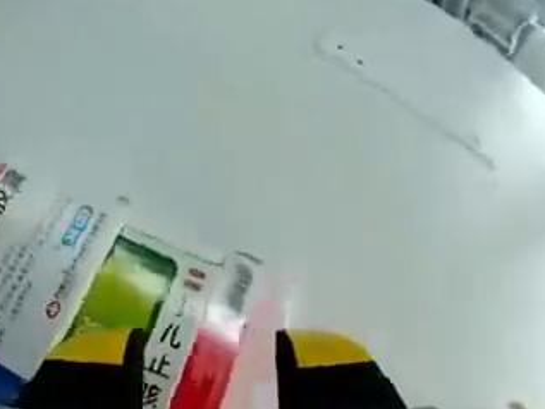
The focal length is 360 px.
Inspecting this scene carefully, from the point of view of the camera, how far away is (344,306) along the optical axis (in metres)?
0.255

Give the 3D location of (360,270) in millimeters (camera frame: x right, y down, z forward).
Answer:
(69, 52, 277)

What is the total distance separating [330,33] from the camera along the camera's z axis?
1.554 ft

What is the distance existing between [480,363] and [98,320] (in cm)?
31.5

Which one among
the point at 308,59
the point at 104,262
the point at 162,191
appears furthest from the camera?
the point at 308,59

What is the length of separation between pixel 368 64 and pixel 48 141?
1.326 feet

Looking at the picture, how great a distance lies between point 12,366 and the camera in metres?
0.108

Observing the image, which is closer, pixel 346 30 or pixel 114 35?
pixel 114 35

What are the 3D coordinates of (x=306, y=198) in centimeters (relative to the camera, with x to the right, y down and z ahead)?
(2.8, -0.5, 29.4)

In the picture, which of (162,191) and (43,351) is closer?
(43,351)

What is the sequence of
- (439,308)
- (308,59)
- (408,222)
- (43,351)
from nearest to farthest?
(43,351) → (439,308) → (408,222) → (308,59)

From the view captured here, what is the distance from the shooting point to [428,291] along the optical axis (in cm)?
29.3

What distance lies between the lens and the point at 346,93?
398 millimetres

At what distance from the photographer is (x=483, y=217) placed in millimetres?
382

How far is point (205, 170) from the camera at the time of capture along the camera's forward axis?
27.1cm

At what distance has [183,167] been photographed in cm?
26.5

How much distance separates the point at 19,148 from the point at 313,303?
0.240 m

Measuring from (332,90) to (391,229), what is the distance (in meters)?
0.172

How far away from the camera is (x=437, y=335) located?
272mm

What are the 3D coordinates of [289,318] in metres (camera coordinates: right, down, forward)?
(0.013, 0.076, 0.235)

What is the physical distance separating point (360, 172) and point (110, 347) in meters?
0.286

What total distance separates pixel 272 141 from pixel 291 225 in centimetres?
8.1

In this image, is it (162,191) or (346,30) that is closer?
(162,191)
